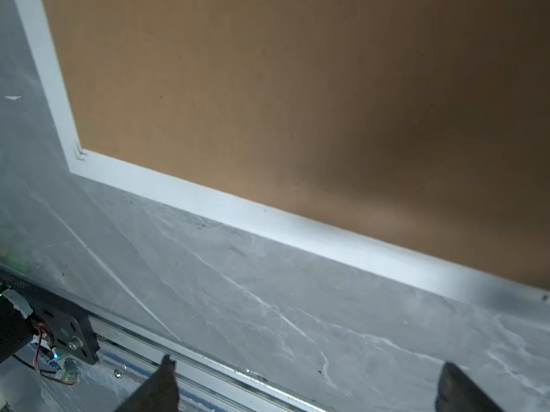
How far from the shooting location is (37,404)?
1.781 feet

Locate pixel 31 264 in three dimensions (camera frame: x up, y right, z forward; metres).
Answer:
(-0.054, -0.236, 0.323)

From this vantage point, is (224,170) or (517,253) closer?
(517,253)

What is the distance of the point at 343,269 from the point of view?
15.1 centimetres

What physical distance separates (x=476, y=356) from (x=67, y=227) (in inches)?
11.53

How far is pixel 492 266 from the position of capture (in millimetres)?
116

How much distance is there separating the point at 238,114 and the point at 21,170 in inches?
8.45

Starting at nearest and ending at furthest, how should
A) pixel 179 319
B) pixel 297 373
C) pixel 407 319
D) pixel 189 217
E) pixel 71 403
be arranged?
pixel 407 319 → pixel 189 217 → pixel 297 373 → pixel 179 319 → pixel 71 403

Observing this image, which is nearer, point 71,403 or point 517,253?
point 517,253

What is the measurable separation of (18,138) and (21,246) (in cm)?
12.8

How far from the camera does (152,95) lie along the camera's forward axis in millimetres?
148

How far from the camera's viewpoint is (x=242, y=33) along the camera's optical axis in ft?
0.379

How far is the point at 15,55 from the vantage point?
19.3 cm

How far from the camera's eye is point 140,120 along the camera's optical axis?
0.530ft

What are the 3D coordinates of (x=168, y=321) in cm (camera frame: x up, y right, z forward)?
(-8.8, -8.4, 25.4)

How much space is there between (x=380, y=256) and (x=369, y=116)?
6.2 cm

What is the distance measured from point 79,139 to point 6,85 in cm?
6.3

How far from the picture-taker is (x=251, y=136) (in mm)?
136

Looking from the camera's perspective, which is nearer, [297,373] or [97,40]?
[97,40]

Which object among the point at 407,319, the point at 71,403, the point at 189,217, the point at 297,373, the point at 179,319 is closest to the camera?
the point at 407,319

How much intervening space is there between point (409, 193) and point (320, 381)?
142 millimetres

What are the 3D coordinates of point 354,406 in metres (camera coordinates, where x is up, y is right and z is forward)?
(-0.123, 0.053, 0.194)

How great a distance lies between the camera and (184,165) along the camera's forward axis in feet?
0.540
